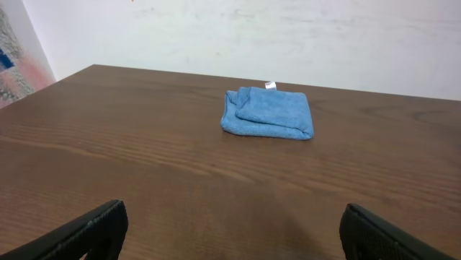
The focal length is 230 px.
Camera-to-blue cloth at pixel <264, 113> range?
approximately 16 inches
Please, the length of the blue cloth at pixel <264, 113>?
approximately 6 inches
